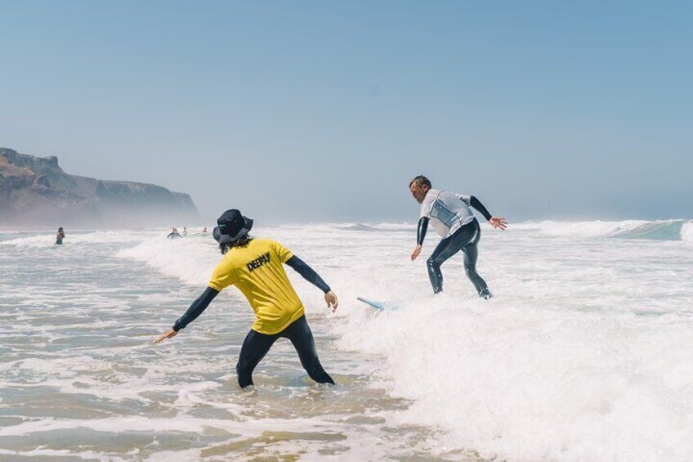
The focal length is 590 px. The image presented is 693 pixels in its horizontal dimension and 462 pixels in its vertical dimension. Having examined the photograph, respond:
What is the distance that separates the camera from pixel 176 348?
8.05 metres

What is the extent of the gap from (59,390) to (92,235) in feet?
184

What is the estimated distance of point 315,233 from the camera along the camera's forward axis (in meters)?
63.5

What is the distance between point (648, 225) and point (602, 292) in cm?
4283

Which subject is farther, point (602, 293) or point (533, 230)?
point (533, 230)

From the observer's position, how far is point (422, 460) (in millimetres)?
3975

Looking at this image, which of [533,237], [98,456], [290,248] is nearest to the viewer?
[98,456]

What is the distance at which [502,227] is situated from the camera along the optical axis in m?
9.39

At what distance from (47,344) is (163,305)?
4.08 metres

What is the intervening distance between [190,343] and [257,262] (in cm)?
365

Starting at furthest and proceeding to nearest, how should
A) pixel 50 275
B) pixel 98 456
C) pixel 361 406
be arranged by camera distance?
1. pixel 50 275
2. pixel 361 406
3. pixel 98 456

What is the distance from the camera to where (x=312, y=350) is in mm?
5629

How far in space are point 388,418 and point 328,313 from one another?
258 inches

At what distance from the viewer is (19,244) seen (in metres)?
42.7

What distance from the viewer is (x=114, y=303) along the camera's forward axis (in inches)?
480

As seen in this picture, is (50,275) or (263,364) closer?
(263,364)

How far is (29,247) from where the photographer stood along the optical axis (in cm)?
3831

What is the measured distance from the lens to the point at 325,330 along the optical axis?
31.7ft

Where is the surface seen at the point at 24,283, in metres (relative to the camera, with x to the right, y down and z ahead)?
(-8.75, 1.42, 16.02)

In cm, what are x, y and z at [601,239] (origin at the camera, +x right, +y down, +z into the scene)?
(1696, 60, 3919)

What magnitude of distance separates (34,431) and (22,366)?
255 centimetres

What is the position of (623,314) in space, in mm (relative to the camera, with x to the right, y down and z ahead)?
(4118, 1237, 8758)

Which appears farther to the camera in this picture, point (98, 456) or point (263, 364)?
point (263, 364)
